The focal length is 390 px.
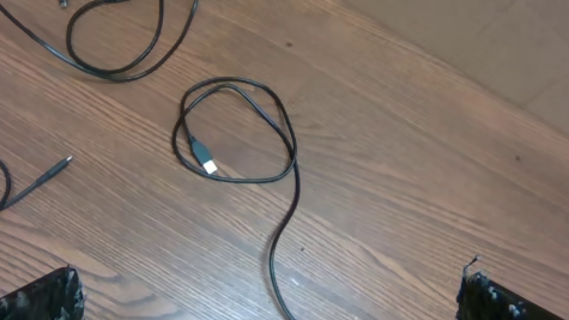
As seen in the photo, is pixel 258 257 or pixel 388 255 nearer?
pixel 258 257

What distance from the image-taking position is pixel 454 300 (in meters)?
0.48

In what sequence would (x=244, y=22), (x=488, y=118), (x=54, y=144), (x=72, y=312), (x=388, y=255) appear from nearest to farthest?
(x=72, y=312) < (x=54, y=144) < (x=388, y=255) < (x=244, y=22) < (x=488, y=118)

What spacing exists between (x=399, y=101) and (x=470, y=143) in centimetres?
12.7

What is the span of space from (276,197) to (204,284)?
129 mm

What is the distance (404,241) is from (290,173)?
167mm

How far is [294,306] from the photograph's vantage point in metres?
0.42

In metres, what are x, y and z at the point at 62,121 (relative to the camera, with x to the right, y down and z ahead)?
(-0.247, -0.043, 0.426)

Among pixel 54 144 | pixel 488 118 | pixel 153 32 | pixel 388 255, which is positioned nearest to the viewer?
pixel 54 144

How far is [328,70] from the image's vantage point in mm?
578

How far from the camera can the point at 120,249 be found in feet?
1.28

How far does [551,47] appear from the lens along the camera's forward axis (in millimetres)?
580

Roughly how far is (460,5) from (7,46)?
61.5 centimetres

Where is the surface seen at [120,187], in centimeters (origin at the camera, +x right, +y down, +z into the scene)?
(-17.7, 3.0, 41.5)

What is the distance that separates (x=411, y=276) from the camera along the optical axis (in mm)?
475

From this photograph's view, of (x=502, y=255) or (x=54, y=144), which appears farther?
(x=502, y=255)

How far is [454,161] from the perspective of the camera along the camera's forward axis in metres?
0.57

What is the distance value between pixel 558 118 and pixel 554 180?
0.12 metres

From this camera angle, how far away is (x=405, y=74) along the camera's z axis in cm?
62.3

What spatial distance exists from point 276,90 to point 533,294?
1.432 ft

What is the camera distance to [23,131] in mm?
408

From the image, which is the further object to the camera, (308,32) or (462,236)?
(308,32)

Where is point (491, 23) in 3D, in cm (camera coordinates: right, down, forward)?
(31.4, -20.7, 58.9)
